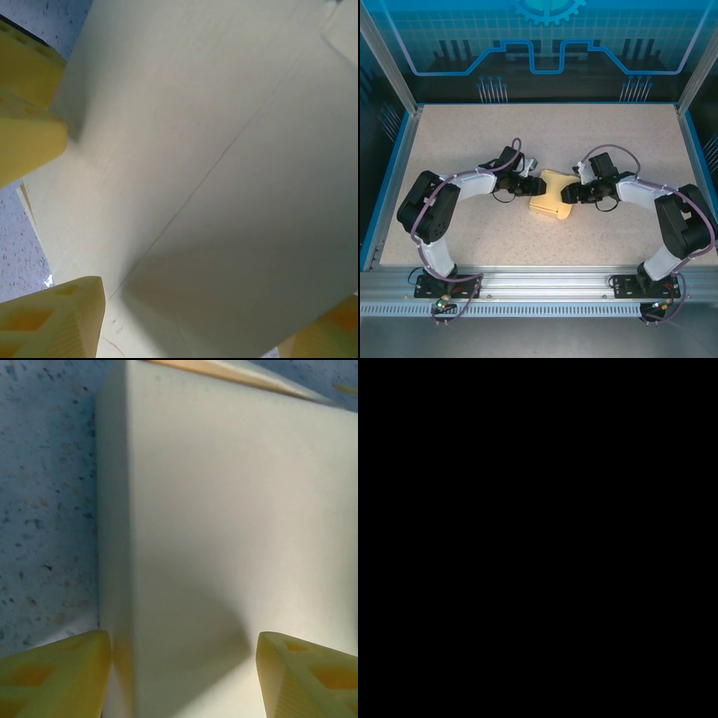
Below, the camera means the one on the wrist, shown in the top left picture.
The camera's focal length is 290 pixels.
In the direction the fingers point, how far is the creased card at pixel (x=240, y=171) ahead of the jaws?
About 0.9 centimeters

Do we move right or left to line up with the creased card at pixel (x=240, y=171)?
Right

